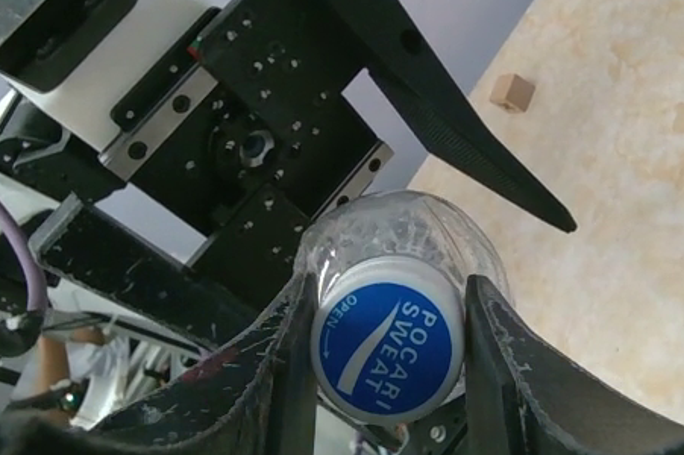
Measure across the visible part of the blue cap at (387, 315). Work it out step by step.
Real size ≈ 3.2 cm
Opposite edges: (387, 257), (387, 423)
Size in pixels = 423 − 257 = 166 px
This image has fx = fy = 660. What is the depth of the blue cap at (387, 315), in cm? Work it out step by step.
Distance = focal length × real size ÷ size in pixels = 660 × 3.2 ÷ 166 = 12.7 cm
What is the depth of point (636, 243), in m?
0.49
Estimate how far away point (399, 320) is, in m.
0.12
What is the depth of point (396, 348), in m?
0.12
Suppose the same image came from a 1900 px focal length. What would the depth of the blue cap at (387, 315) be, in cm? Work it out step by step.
Distance = focal length × real size ÷ size in pixels = 1900 × 3.2 ÷ 166 = 36.6 cm
